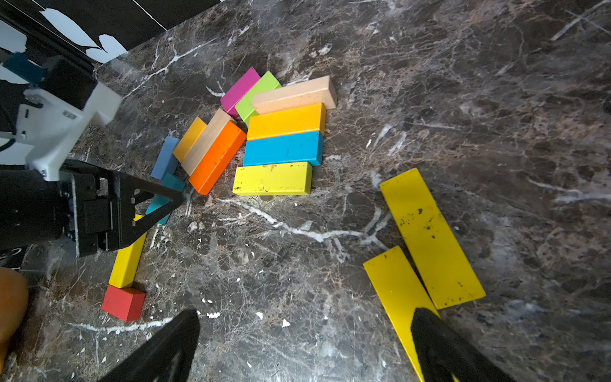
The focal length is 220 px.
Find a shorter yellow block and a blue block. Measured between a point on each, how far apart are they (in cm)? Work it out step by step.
Shorter yellow block: at (285, 178), depth: about 21.5 cm
Blue block: at (298, 147), depth: about 21.7 cm
Gap in the image plane: about 3.2 cm
Depth gap = 21.7 - 21.5 = 0.2 cm
Straight-line distance = sqrt(gap in the image plane^2 + depth gap^2) = sqrt(3.2^2 + 0.2^2) = 3.2 cm
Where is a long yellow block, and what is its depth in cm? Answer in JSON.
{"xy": [450, 280], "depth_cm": 14.1}
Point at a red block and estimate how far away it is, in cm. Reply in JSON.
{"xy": [124, 301], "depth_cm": 26.6}
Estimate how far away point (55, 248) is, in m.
0.408
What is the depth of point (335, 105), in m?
0.224
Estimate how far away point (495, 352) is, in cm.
13.4
